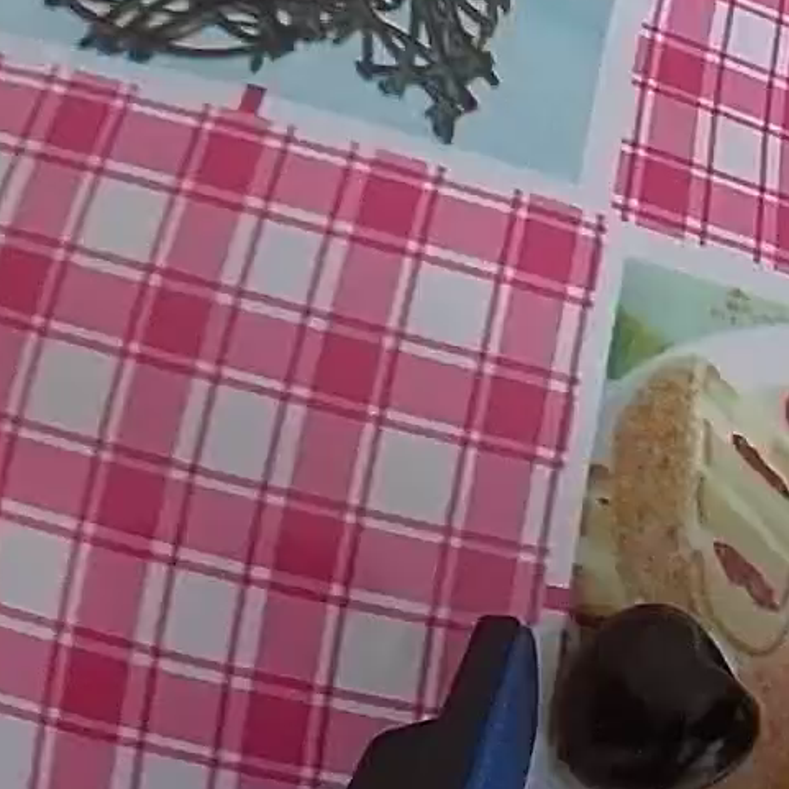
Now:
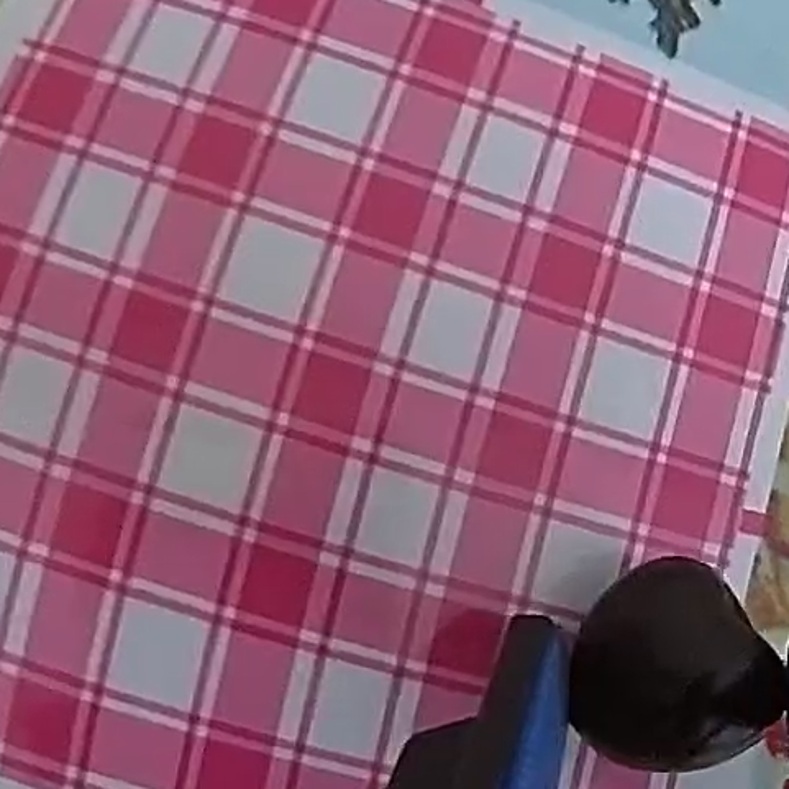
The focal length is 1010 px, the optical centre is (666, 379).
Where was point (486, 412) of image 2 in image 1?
[278, 510]
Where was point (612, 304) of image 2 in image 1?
[395, 394]
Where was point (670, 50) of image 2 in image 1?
[446, 136]
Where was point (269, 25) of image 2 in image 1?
[62, 154]
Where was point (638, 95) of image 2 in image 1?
[414, 186]
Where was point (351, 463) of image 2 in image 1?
[154, 566]
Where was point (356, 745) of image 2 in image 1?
out of view
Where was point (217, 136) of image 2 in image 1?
[18, 265]
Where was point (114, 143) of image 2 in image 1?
out of view
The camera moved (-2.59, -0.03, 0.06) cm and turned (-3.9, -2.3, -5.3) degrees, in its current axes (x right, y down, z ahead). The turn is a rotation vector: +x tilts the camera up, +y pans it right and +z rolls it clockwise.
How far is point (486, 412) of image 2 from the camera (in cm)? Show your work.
In image 1: (278, 510)
Lens distortion: too large to triangulate
Depth ~ 13.7 cm
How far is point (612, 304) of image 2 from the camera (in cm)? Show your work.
In image 1: (395, 394)
Lens distortion: small
With the camera's turn undone = (395, 394) rotated by (3.9, 2.3, 5.3) degrees = (440, 302)
Shift in x = 440 - 612 = -172 px
Pixels from centre = 440 - 666 = -226 px
Depth = (focal length * move right - pixels from centre * move ahead) / shift = (1010 * (-2.59) - (-226) * 0.06) / (-172) = (-2615.9 - (-13.56)) / (-172) = -2602.34 / (-172) = 15.1 cm
